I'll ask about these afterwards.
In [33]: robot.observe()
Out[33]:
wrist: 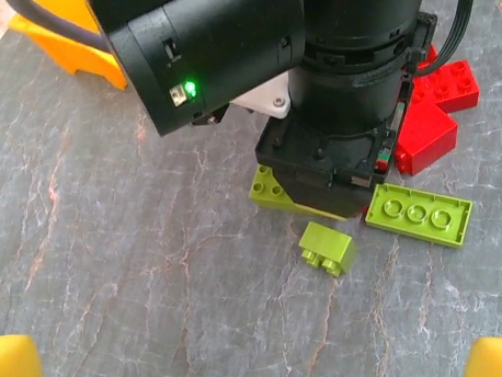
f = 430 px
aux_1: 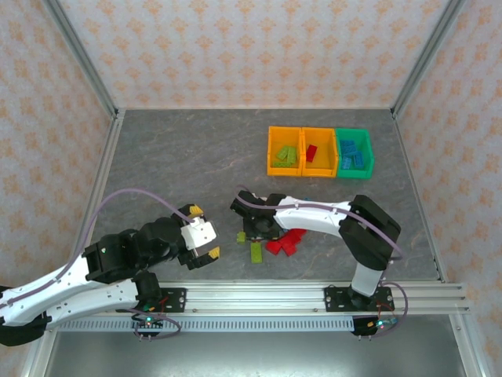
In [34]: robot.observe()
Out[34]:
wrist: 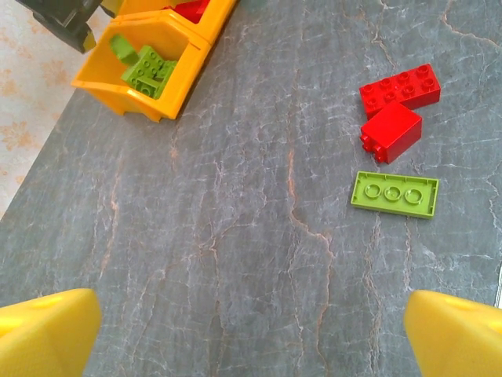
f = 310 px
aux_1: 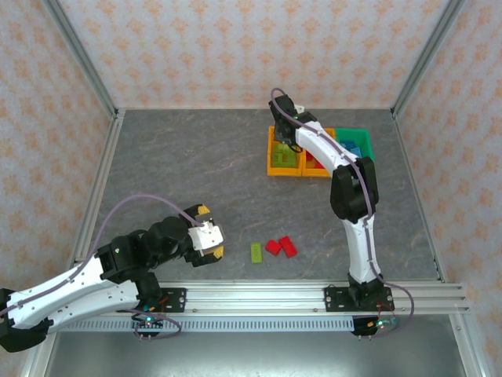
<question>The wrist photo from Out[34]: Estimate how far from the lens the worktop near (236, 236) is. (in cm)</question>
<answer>32.5</answer>
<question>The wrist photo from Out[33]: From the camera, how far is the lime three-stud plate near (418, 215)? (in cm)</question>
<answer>30.1</answer>
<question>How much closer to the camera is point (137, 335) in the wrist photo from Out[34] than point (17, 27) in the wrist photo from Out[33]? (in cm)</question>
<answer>12.6</answer>
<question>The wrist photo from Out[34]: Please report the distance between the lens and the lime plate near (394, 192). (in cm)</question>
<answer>26.2</answer>
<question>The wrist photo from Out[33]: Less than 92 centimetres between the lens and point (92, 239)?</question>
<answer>yes</answer>
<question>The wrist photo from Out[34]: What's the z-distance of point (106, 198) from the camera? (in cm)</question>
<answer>44.4</answer>
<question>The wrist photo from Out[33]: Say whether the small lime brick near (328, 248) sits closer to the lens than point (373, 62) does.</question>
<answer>no</answer>
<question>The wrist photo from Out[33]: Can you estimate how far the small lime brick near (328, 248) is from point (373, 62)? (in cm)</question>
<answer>14.2</answer>
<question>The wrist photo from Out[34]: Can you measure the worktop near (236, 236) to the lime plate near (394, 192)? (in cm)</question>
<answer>15.9</answer>
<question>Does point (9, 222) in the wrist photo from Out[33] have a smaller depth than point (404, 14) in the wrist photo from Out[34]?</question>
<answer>no</answer>
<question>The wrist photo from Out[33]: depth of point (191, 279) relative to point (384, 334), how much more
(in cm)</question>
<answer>6.6</answer>
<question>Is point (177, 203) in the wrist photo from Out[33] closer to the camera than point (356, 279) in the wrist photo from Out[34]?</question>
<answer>no</answer>
